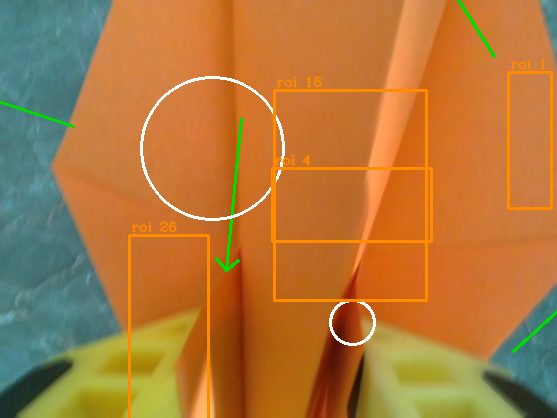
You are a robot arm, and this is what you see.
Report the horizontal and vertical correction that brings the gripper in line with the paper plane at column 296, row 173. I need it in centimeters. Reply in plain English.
Pointing the fingers straight at the paper plane at column 296, row 173 calls for a shift of 0.4 cm to the right and 4.4 cm up.
